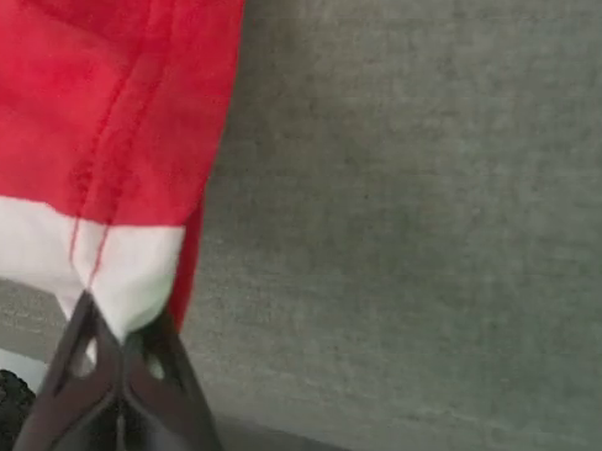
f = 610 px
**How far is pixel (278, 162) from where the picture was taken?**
The depth is 12.8 centimetres.

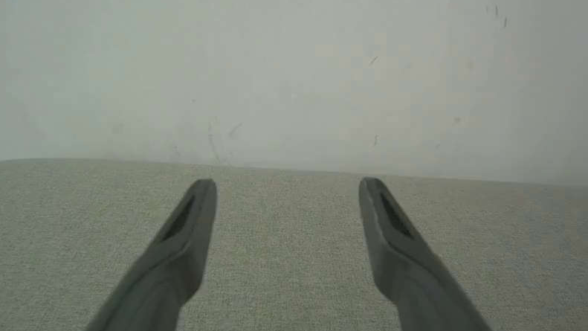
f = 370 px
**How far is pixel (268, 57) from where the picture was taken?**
The depth is 52.1 centimetres.

